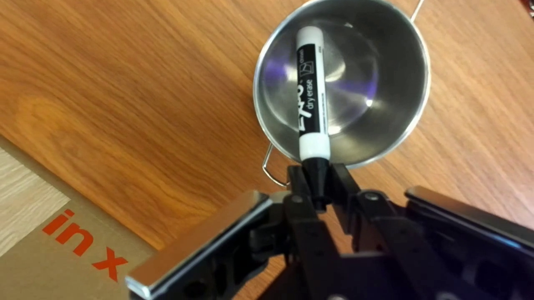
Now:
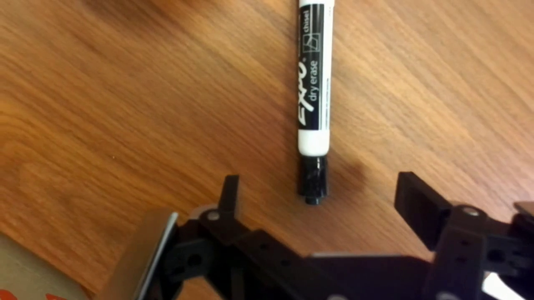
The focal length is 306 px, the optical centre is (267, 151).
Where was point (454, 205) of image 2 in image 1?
on the gripper
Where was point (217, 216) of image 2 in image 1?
on the gripper
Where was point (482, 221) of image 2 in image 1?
on the gripper
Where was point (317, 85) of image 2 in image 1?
moved
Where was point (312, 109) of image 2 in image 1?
moved
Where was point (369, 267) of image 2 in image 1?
on the gripper
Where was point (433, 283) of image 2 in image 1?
on the gripper
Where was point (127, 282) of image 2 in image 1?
on the gripper
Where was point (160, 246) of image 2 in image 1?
on the gripper
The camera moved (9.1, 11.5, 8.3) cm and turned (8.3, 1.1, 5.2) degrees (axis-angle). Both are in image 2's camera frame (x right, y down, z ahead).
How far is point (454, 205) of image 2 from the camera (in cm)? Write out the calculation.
Same point in image 1: it moves with the camera, so can't triangulate
Depth by eye: about 12.1 cm
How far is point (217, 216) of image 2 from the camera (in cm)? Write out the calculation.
Same point in image 1: it moves with the camera, so can't triangulate
Depth by eye: about 11.3 cm
